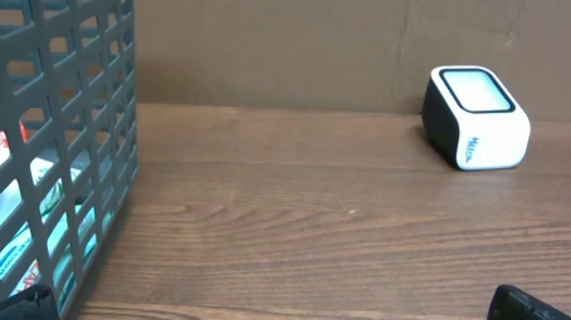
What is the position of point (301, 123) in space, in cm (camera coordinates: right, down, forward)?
(2.2, -5.2, 58.6)

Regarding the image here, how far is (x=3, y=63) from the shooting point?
15.0 centimetres

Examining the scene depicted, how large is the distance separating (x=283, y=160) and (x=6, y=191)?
345mm

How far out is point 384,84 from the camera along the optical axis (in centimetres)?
61.8

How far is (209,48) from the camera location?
595 mm

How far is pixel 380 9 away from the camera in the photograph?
1.851 feet

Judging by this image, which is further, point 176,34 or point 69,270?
point 176,34

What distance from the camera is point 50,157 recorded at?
0.211 meters

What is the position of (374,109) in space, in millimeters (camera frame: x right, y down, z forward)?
(136, -77, 637)

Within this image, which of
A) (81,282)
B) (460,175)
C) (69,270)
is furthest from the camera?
(460,175)

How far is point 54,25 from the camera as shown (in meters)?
0.187

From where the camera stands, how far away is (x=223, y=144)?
51.7cm

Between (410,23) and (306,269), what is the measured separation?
0.397 meters

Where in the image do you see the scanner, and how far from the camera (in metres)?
[477, 119], 0.468 metres

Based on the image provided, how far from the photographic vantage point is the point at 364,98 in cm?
62.8

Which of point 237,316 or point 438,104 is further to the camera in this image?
point 438,104

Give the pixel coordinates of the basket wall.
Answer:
(14, 63)

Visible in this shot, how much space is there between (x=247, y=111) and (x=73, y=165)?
39.1 cm

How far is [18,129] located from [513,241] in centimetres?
40.0
